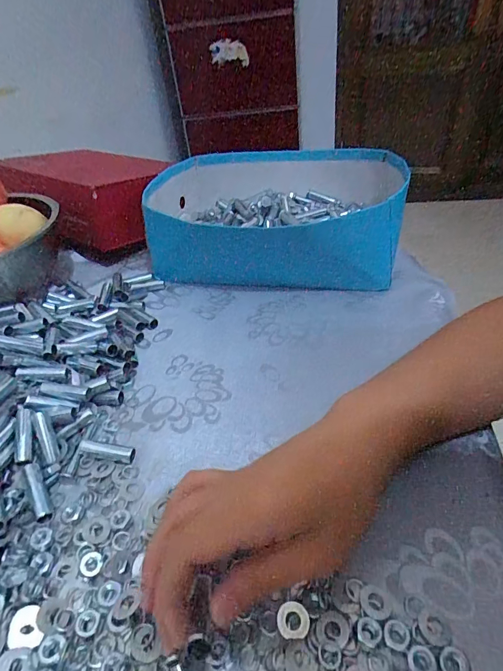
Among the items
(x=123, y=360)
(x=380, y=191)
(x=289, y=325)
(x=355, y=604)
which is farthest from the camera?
(x=380, y=191)

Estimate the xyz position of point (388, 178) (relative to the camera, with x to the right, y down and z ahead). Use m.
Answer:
(0.178, -0.204, 0.525)

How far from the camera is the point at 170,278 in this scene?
0.490 metres

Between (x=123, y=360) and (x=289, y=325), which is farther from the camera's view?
(x=289, y=325)

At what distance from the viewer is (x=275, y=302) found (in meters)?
0.443

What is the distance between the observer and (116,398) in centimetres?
34.3

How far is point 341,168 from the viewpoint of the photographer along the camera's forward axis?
1.841 ft

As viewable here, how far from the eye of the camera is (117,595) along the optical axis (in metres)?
0.225

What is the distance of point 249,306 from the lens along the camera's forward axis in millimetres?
444

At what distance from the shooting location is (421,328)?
0.388 metres

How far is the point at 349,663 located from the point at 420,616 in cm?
4.4

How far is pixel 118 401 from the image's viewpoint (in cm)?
34.3

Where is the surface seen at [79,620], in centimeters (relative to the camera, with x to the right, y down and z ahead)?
(-9.2, 15.3, 21.7)

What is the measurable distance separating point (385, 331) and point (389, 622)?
0.822ft

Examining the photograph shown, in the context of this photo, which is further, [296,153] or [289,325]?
[296,153]

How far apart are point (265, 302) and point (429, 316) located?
0.168 m

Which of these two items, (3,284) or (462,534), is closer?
(462,534)

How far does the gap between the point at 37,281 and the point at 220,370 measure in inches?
9.86

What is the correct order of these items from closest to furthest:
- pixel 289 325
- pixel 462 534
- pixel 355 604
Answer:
pixel 355 604 → pixel 462 534 → pixel 289 325

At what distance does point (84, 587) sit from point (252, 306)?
0.291 meters

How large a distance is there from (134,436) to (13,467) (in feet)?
0.273

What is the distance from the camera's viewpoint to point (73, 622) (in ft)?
0.709

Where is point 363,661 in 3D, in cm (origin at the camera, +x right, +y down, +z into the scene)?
(5.4, 15.7, 19.4)
